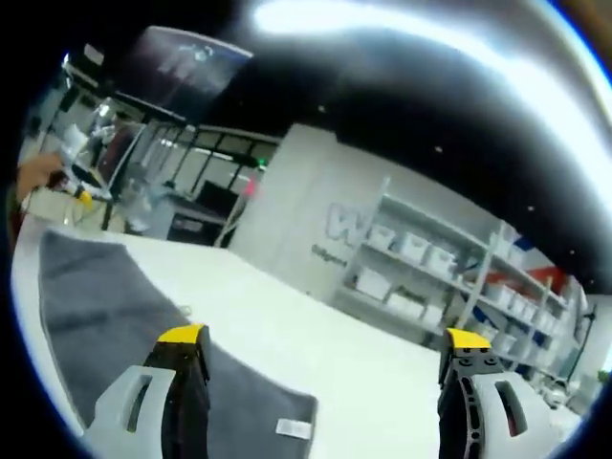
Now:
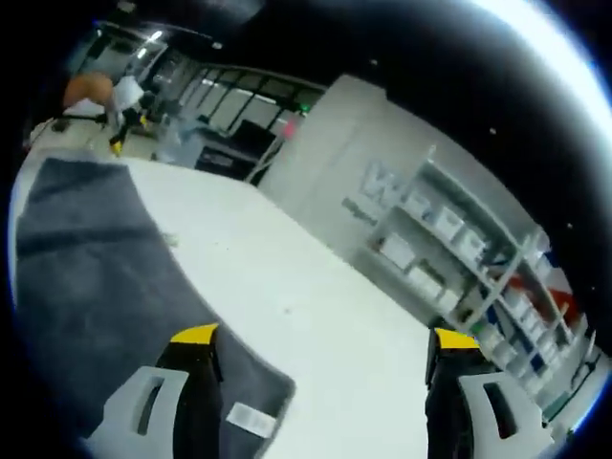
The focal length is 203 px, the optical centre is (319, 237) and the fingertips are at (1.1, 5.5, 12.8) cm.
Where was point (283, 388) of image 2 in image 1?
[310, 405]
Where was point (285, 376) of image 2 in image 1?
[307, 395]
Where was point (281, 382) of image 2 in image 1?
[306, 400]
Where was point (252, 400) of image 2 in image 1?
[290, 416]
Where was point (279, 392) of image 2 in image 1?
[307, 408]
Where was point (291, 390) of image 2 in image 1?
[316, 405]
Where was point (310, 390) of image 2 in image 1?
[333, 405]
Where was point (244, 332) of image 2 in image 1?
[268, 371]
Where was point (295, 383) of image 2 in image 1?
[317, 399]
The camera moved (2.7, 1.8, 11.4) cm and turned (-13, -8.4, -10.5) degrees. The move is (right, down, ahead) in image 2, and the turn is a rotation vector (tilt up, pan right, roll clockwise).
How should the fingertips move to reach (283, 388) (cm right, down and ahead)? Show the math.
In image 1: (310, 405)
Lens distortion: too large to triangulate
Estimated depth: about 21.9 cm
Right of the camera: about -4.9 cm
Down from the camera: about 20.6 cm
From the fingertips = (right, down, depth) - fingertips = (-4.9, 20.6, 21.9) - (1.1, 5.5, 12.8) = (-6.0, 15.1, 9.1) cm
Between the fingers? no
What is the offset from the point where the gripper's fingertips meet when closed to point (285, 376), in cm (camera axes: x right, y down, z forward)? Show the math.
In image 1: (307, 395)
Lens distortion: too large to triangulate
Estimated depth: about 24.1 cm
Right of the camera: about -4.9 cm
Down from the camera: about 20.0 cm
From the fingertips = (right, down, depth) - fingertips = (-4.9, 20.0, 24.1) - (1.1, 5.5, 12.8) = (-6.0, 14.5, 11.3) cm
Between the fingers? no
